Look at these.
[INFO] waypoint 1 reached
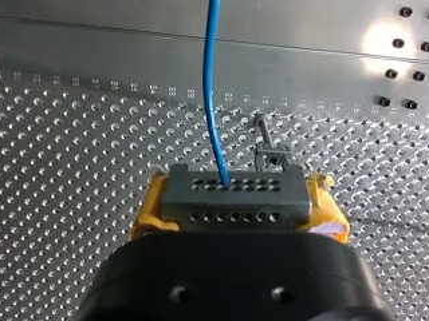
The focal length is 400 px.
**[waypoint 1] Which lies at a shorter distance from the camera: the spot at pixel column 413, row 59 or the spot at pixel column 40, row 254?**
the spot at pixel column 413, row 59

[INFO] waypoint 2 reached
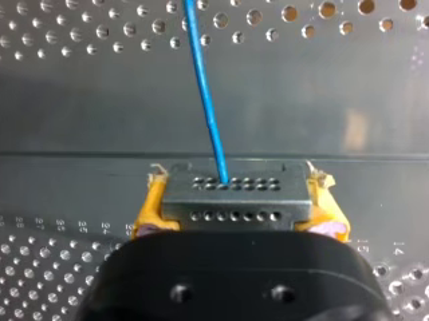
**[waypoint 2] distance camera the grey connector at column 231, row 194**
11.4 cm

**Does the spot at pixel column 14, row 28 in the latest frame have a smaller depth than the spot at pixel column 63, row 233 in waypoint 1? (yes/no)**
yes

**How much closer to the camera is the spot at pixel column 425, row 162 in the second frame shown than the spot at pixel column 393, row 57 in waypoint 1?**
21.6 cm

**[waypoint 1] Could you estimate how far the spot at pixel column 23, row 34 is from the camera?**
44.2 cm

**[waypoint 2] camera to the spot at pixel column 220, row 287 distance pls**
7.4 cm

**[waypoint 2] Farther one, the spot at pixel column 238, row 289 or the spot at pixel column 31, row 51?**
the spot at pixel column 31, row 51

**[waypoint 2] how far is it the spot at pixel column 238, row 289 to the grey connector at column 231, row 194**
4.3 cm

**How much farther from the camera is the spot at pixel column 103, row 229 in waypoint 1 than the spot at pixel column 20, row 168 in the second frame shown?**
19.7 cm

